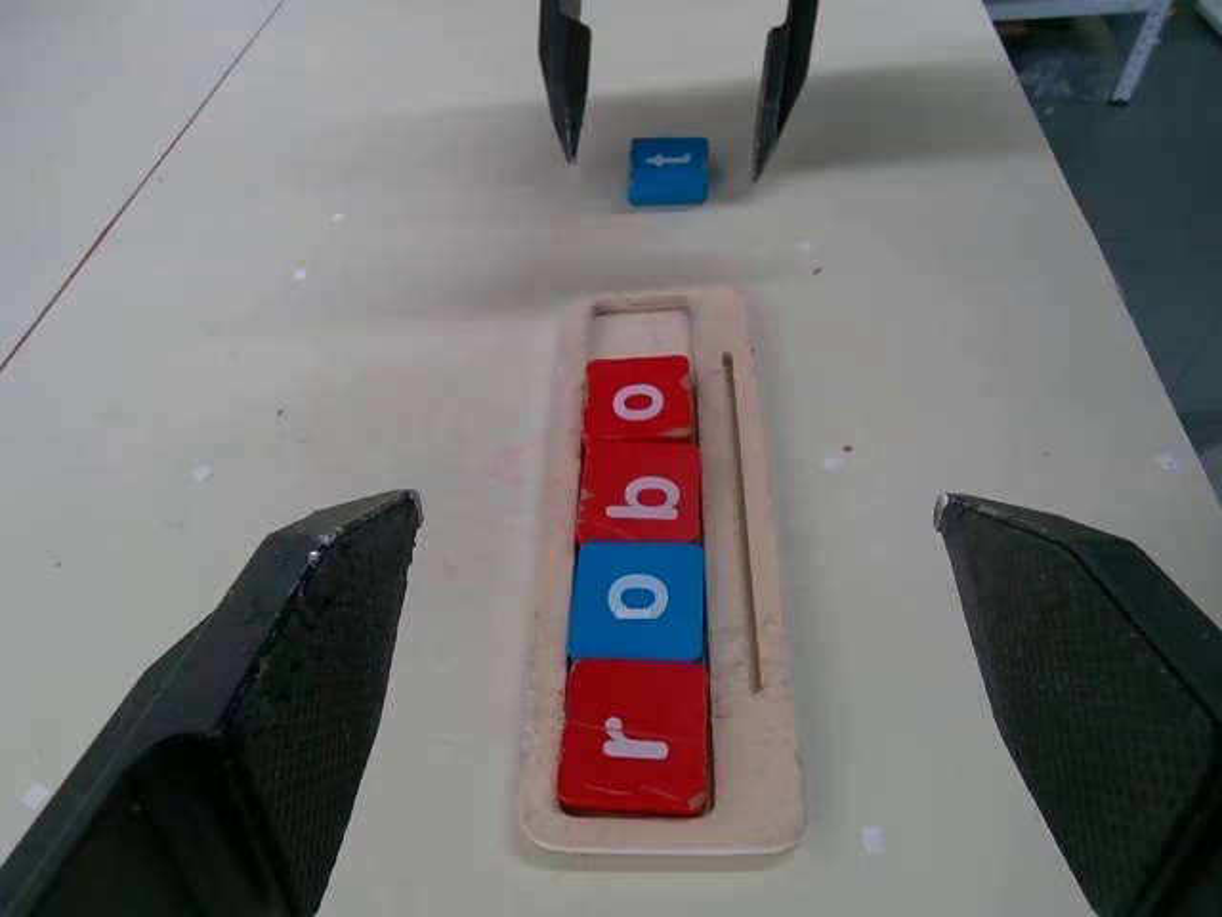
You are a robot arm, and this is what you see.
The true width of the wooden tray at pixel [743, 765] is 5.7 centimeters.
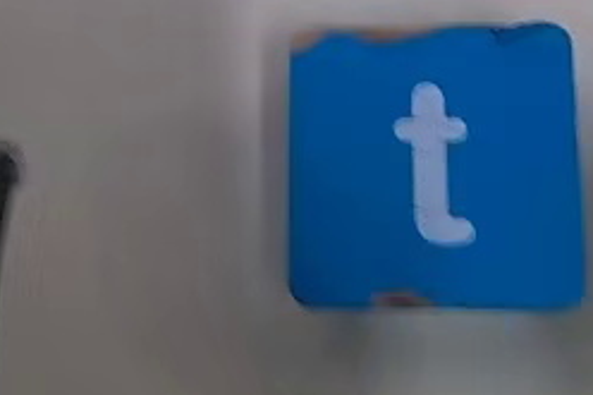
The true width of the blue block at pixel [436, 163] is 3.0 centimeters.
